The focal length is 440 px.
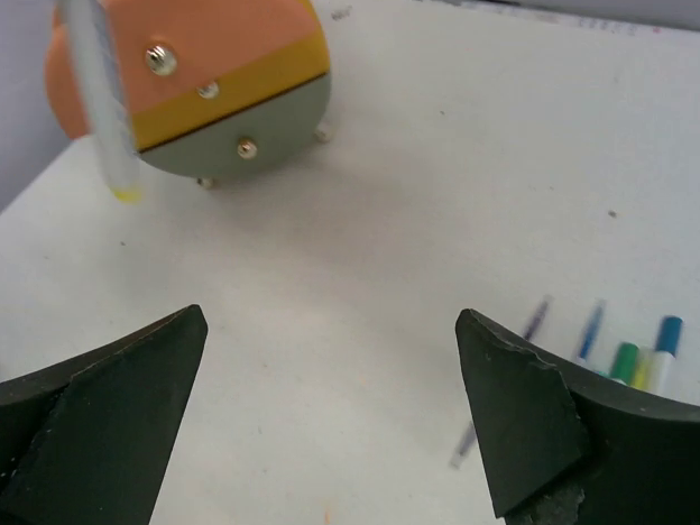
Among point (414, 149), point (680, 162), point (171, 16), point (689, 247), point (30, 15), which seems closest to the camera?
point (171, 16)

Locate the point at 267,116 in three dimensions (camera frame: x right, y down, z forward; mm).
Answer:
(-83, -148, 445)

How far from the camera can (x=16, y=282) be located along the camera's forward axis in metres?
0.56

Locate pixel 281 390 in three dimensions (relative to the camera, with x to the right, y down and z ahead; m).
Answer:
(-0.061, 0.114, 0.386)

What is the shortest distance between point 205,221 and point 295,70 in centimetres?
20.3

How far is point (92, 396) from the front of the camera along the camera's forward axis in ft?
0.28

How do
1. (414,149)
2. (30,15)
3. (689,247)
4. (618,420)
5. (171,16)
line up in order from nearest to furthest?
(618,420) → (171,16) → (689,247) → (414,149) → (30,15)

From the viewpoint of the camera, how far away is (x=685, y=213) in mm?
361

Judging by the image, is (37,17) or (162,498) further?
(37,17)

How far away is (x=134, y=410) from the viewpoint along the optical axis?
10.1 centimetres

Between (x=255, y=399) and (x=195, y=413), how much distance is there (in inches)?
2.37

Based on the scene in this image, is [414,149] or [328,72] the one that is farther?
[414,149]

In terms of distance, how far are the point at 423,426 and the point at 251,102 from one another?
0.34 m

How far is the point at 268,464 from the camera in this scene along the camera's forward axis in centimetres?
35.8

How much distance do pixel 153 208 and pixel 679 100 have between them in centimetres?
58.1

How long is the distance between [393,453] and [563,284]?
195 mm

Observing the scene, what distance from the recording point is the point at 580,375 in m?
0.09

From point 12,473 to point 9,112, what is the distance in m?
0.76

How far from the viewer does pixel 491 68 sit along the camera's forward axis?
0.50 metres

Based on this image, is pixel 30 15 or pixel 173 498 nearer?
pixel 173 498

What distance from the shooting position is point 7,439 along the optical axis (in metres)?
0.06

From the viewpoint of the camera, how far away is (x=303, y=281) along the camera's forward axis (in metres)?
0.43

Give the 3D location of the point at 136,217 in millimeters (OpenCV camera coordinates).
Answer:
(-270, -57, 552)
